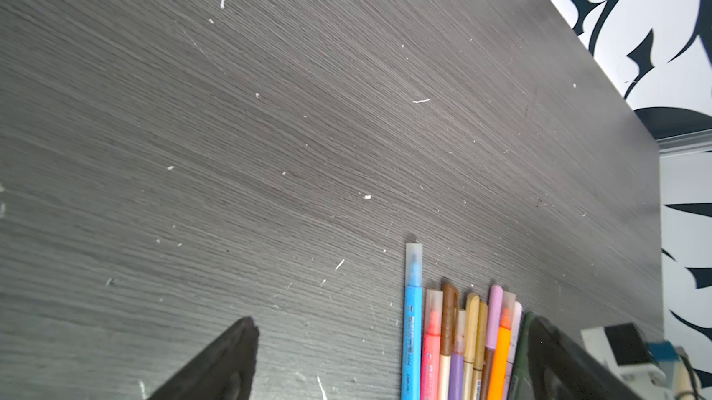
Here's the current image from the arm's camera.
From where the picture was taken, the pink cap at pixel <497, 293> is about 304 mm away.
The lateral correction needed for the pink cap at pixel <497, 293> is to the right.
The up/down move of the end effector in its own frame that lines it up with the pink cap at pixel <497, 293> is 156 mm down.
